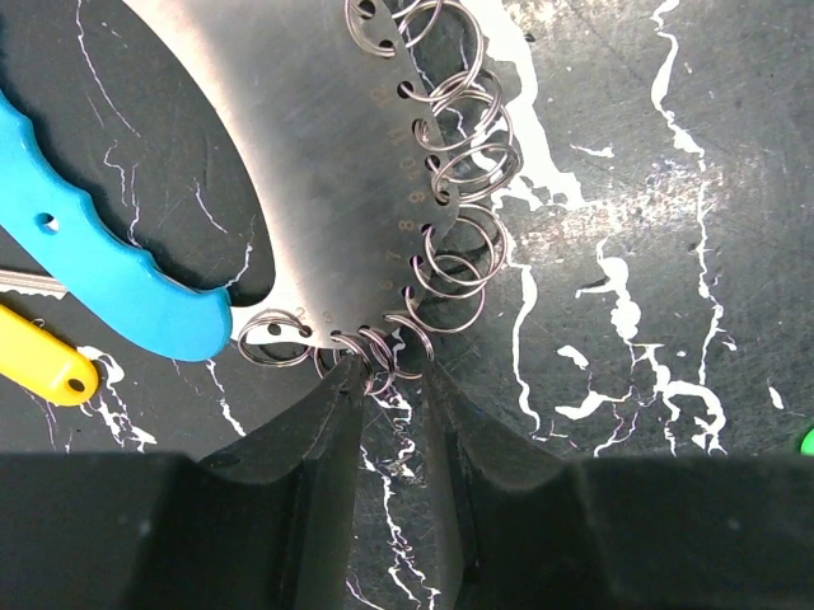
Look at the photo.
Can you confirm whether the gripper is to the right of the bare silver key at (32, 280)? Return JSON.
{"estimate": true}

Hey, is the yellow key at (34, 359) at most 0.2 metres away from the gripper's fingertips if you measure in a straight line? Return JSON.
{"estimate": true}

